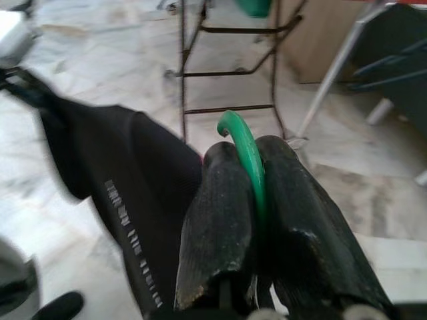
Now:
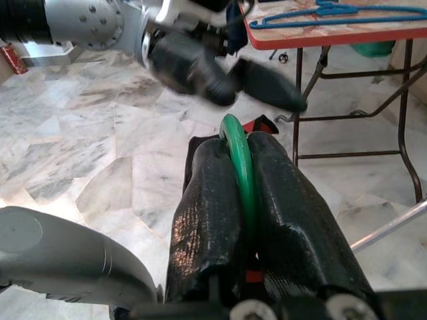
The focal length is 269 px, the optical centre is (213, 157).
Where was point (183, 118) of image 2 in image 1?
[58, 69]
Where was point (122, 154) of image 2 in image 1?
out of view
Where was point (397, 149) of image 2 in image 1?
[271, 103]
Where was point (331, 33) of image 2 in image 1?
out of view
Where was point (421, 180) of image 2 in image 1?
[287, 129]
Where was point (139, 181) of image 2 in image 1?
[5, 145]
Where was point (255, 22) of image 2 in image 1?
out of view
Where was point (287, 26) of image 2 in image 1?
out of view
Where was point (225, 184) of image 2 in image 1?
on the gripper
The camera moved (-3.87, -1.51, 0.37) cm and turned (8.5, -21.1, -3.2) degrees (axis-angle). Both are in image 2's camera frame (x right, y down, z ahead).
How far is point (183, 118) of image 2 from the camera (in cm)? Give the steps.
In image 1: (58, 69)
Lens distortion: small
Without the rotation = (58, 69) rotated by (-8.5, 21.1, 3.2) degrees = (177, 115)
Disparity in x = 177 - 183 = -6 px, too small to triangulate
Depth ≈ 154.7 cm
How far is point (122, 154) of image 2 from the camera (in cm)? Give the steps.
In image 1: out of view, so can't triangulate
Depth ≈ 137.4 cm
